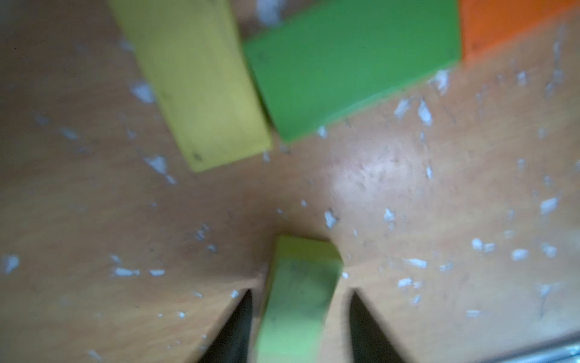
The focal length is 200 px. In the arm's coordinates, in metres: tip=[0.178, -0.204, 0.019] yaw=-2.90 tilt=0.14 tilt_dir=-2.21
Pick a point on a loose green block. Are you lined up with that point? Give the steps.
Loose green block: at (298, 298)
Where the gripper would land: (297, 298)
Error right in the image ≈ 0.000 m
Error up in the image ≈ 0.009 m
Image right, in the arm's axes = (cos(yaw), sin(yaw)) = (cos(-2.90), sin(-2.90)) = (-0.971, -0.239)
Image up, in the arm's axes = (-sin(yaw), cos(yaw)) = (0.239, -0.971)
Move = error right * image right + error up * image up = 0.000 * (-0.971, -0.239) + 0.009 * (0.239, -0.971) = (0.002, -0.009) m
Target = tip + move = (0.178, -0.204) + (0.002, -0.009) = (0.180, -0.213) m
Distance to move = sqrt(0.002^2 + (-0.009)^2) = 0.009 m
Lined up (within 0.02 m)? 0.009 < 0.02, so yes
